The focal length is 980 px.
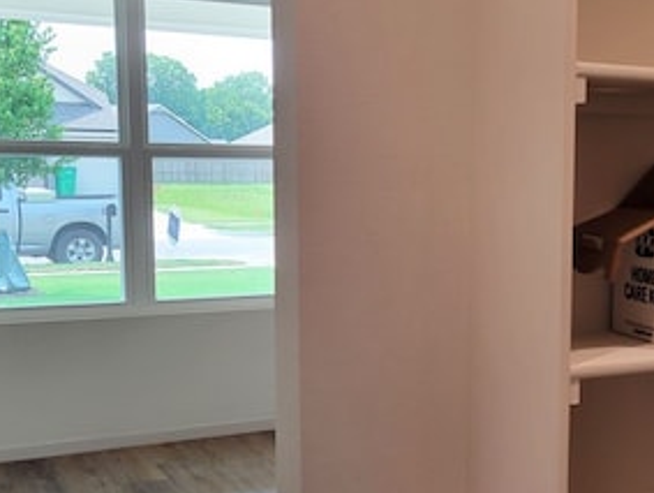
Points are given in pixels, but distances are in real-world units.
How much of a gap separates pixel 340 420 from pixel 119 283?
11.8 feet

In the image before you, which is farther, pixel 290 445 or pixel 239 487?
pixel 239 487

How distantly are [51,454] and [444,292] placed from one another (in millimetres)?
3688

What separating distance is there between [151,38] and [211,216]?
95cm

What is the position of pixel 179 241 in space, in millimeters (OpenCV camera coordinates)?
(-748, -21, 5290)

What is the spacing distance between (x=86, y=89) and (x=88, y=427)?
1.65 metres

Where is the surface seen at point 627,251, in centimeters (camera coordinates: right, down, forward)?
(56, 1, 177)

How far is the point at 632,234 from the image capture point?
5.57 ft

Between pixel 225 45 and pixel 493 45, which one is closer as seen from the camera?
pixel 493 45

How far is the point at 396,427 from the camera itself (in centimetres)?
176

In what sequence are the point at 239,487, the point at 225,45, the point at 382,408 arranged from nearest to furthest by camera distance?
the point at 382,408, the point at 239,487, the point at 225,45

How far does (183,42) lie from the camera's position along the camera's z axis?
5.21m

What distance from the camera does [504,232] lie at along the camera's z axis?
1.65 metres

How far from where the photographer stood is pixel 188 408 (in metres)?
5.23

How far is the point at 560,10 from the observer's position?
1459 mm

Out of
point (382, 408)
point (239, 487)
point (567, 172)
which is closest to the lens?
point (567, 172)

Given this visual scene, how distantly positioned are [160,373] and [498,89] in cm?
379

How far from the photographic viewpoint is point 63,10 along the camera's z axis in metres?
4.96

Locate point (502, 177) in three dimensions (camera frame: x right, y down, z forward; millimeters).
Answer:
(299, -118, 1647)

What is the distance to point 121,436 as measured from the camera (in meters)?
5.11

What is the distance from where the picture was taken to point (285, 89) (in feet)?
5.58

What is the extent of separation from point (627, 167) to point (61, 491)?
11.0 ft

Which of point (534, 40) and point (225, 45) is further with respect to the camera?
point (225, 45)
